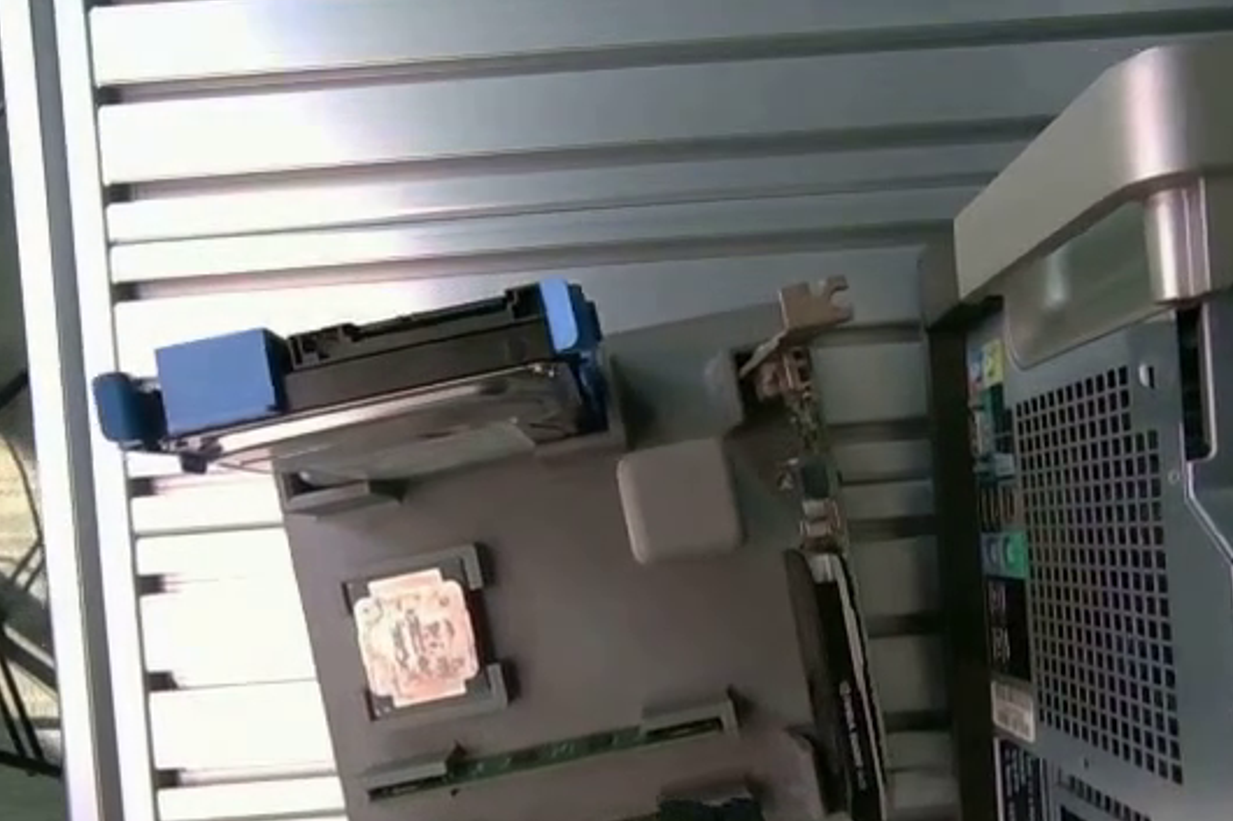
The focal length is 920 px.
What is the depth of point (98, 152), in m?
0.368
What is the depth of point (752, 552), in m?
0.363
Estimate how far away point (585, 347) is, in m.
0.212
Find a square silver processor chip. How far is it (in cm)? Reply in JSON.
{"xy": [415, 633], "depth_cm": 34.9}
